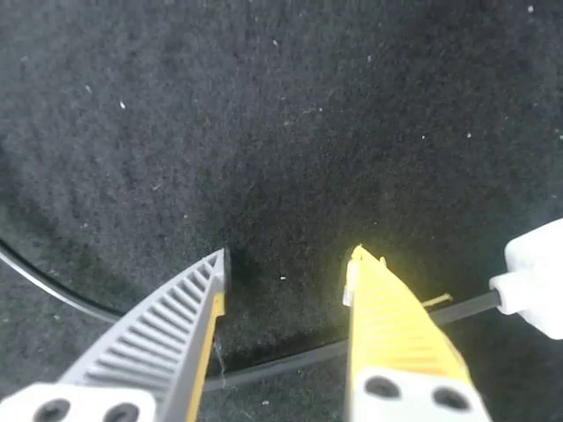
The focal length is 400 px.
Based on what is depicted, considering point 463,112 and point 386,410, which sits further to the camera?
point 463,112

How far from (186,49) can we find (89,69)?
2.7 cm

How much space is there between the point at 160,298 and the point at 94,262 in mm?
38

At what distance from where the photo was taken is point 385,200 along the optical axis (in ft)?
0.392

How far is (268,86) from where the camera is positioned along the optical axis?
0.113m

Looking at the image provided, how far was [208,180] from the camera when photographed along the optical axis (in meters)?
0.116

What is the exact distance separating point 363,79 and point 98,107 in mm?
74

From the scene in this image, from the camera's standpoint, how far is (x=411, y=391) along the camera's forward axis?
72mm

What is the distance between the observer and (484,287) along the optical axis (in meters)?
0.125

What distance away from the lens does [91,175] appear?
0.375 feet

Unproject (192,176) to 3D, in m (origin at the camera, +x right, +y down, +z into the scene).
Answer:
(-0.023, -0.008, 0.116)

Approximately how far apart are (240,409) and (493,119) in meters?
0.118

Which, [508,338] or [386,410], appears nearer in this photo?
[386,410]

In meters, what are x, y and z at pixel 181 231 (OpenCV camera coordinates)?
(-0.027, 0.008, 0.118)

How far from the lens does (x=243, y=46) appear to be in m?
0.110

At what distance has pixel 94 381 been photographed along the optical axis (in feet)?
0.234

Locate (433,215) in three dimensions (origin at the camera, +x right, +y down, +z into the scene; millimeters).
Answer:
(49, 3, 121)

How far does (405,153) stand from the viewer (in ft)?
0.385

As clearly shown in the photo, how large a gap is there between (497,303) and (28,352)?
0.142m

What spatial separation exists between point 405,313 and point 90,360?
0.068 metres

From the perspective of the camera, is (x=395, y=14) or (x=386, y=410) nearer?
(x=386, y=410)
